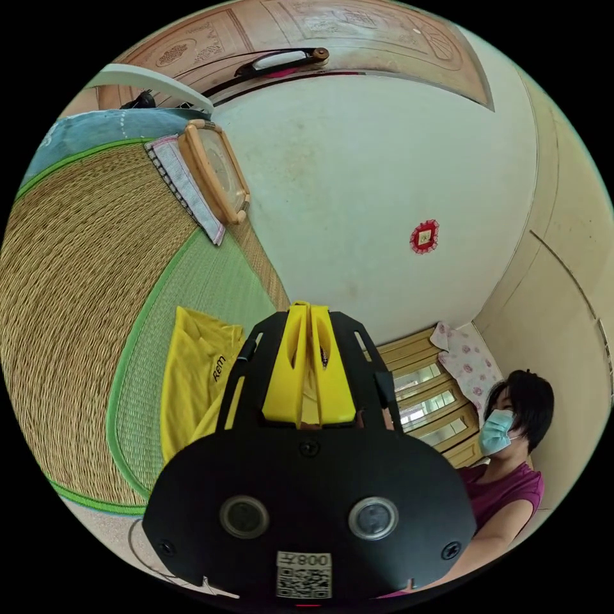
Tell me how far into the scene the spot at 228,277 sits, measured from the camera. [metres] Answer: Roughly 0.7 metres
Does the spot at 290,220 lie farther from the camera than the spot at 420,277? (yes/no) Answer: No
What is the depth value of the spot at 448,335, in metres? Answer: Roughly 2.4 metres
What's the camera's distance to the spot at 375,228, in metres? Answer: Roughly 1.2 metres
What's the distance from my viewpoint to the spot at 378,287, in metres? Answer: Roughly 1.8 metres
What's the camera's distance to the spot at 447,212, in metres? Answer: Roughly 1.1 metres
